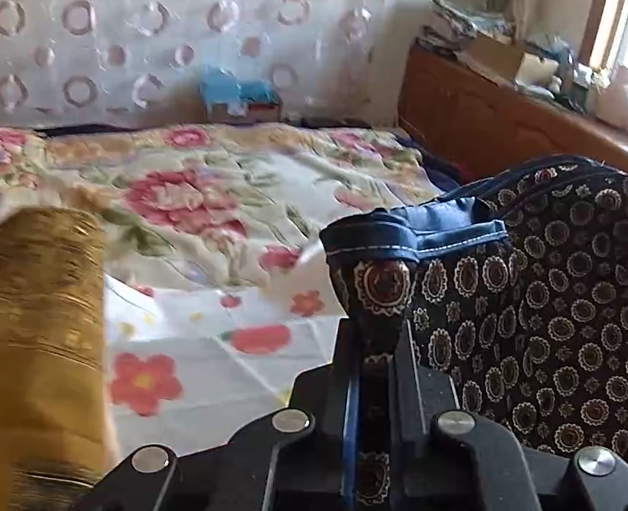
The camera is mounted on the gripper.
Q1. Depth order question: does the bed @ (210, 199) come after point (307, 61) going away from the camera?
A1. nope

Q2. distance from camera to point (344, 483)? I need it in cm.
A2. 7.0 cm

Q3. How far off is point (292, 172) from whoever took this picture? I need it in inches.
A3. 45.5 in

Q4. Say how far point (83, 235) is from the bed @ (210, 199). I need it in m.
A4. 0.713 m

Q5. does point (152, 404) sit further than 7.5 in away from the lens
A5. yep

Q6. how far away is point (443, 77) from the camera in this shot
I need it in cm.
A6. 187.1 cm

